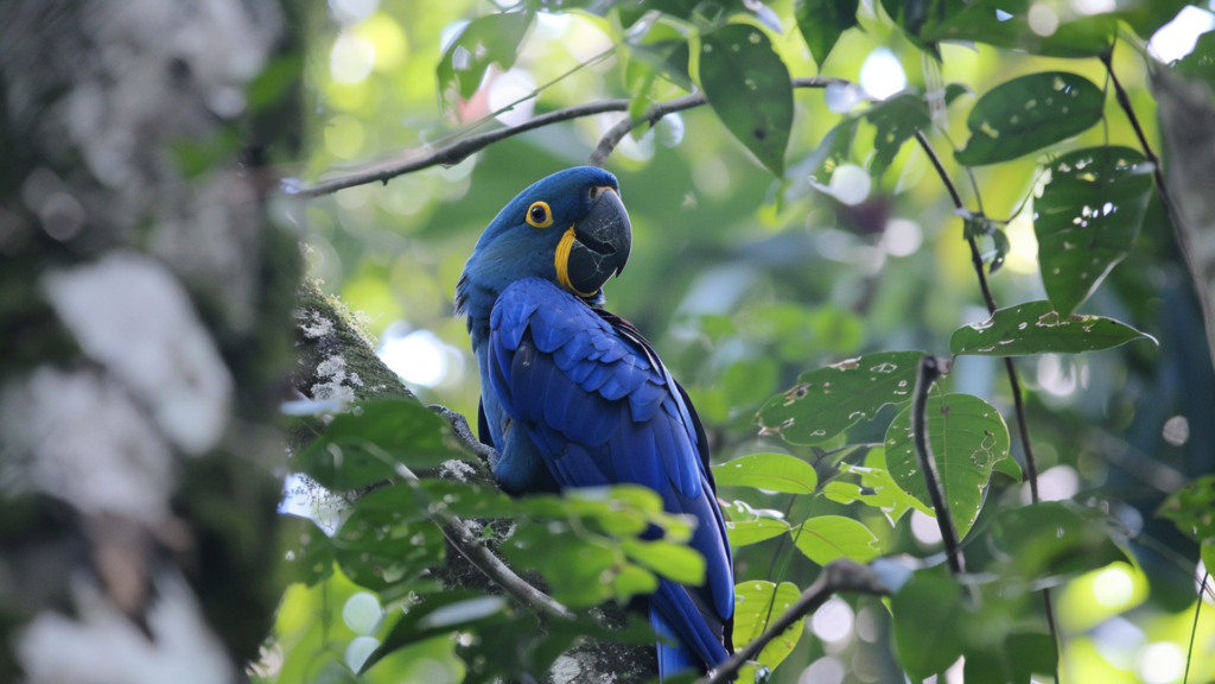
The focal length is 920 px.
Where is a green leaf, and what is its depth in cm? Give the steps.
Location: (1039, 334)
Edges: (949, 339), (1151, 336)
Size in pixels = sqrt((1151 - 949)**2 + (339 - 336)**2) = 202 px
Actual size ~ 18.0 cm
Distance from the camera = focal length * actual size / size in pixels = 920 * 18.0 / 202 = 82.0 cm
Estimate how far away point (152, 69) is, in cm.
47.4
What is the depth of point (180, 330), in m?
0.465
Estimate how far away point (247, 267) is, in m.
0.495
